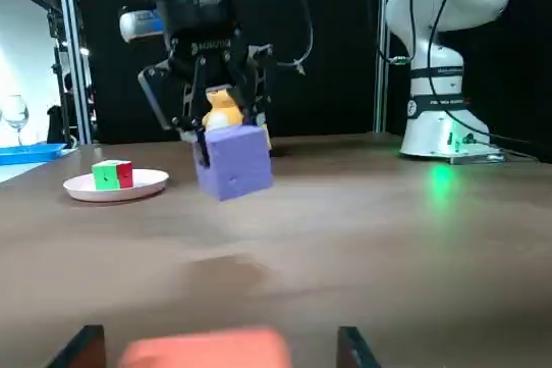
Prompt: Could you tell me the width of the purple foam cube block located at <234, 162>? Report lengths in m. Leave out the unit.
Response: 0.068

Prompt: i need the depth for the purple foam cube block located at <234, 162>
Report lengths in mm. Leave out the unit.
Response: 341

